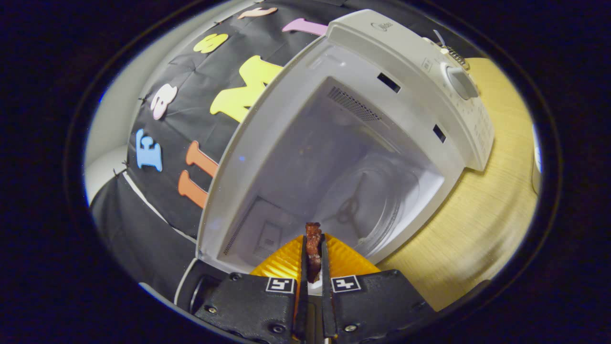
Q1. How far back from the lens is the spot at pixel (349, 254)?
A. 0.098 m
B. 0.197 m
A1. A

Q2. quick q: the spot at pixel (294, 101) farther from cam than the spot at pixel (184, 168)?
A. Yes
B. No
A2. B

Q3. the depth at the spot at pixel (347, 69)?
A. 0.023 m
B. 0.045 m
C. 0.012 m
D. 0.087 m
A3. D

Q4. Not the pixel distance, the real one: how far is the spot at pixel (398, 220) from the spot at pixel (404, 105)?
A. 0.157 m
B. 0.108 m
C. 0.228 m
D. 0.074 m
A4. A

Q5. the depth at the spot at pixel (403, 226)?
A. 0.157 m
B. 0.366 m
C. 0.239 m
D. 0.103 m
A5. A

